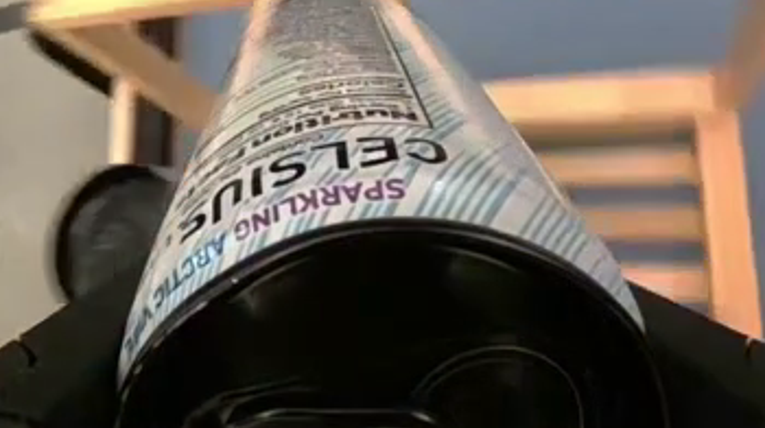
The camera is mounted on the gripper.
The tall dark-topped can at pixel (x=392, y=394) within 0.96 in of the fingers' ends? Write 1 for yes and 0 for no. 0
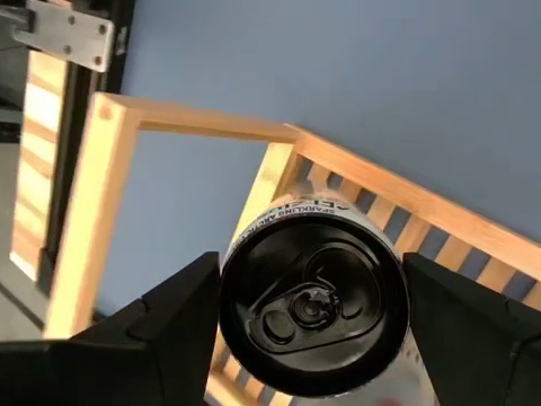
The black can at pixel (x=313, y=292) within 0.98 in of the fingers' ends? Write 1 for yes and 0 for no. 1
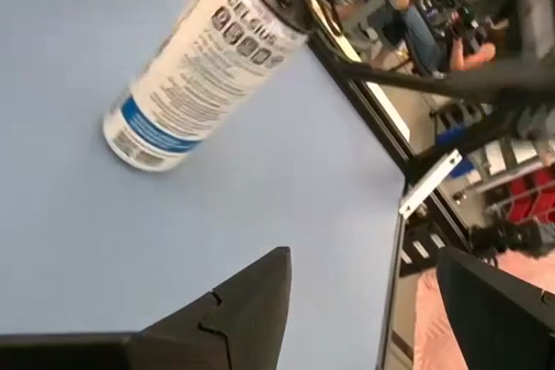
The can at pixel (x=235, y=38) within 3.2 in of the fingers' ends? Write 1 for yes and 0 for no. 0
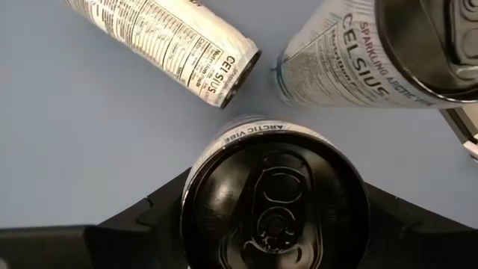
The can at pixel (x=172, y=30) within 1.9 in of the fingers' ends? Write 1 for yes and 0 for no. 0
